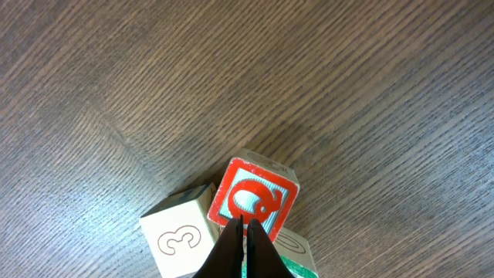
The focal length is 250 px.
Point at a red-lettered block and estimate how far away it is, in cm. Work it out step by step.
Position in the image: (258, 190)
Endpoints: (221, 181), (289, 211)
Size in the image = sqrt((289 - 221)**2 + (211 - 181)**2) = 74 px
Real size ~ 2.9 cm
Distance from the camera = focal length * real size / size in the image = 250 * 2.9 / 74 = 9.8 cm
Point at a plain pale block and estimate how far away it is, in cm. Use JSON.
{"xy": [181, 232], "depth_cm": 10.6}
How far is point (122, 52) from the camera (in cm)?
13.2
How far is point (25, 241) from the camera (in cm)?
14.9
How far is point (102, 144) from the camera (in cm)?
13.8
